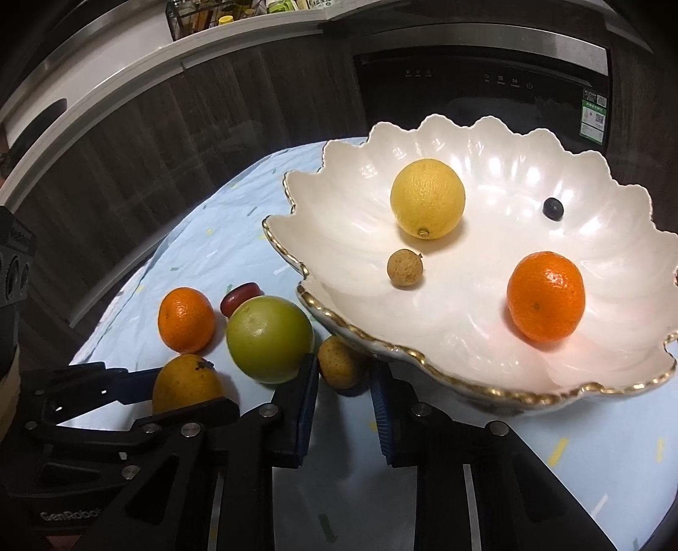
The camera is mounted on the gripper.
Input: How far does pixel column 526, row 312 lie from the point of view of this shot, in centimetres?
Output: 10.0 centimetres from the camera.
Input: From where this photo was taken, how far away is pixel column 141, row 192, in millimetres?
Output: That's 403 millimetres.
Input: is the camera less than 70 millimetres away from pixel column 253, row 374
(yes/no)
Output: no
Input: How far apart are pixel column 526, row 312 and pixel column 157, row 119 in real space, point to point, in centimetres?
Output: Somewhere around 63.4 centimetres.
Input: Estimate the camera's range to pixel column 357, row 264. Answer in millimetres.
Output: Estimated at 165 millimetres.
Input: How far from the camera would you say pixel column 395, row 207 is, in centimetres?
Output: Estimated at 16.7 centimetres.
